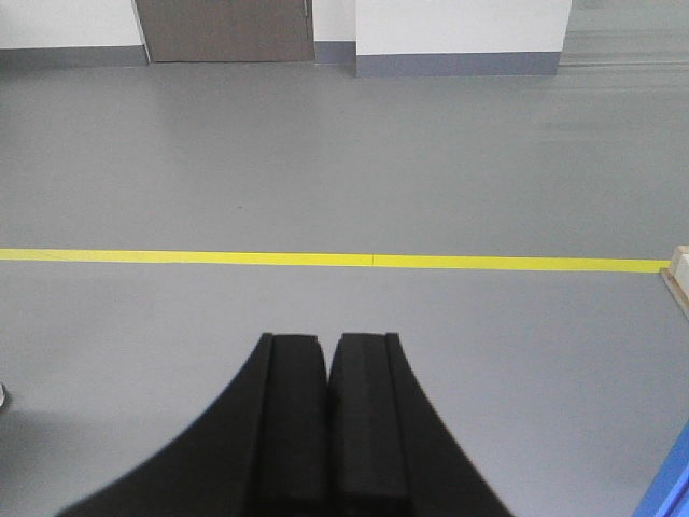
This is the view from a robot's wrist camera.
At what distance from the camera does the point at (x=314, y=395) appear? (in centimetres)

11.1 cm

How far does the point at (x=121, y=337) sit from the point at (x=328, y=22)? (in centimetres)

201.7 cm

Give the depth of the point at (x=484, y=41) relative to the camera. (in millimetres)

2492 mm

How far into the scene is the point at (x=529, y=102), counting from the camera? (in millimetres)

2285 mm

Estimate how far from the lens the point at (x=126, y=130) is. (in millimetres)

2300 mm

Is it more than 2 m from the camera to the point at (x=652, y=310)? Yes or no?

No

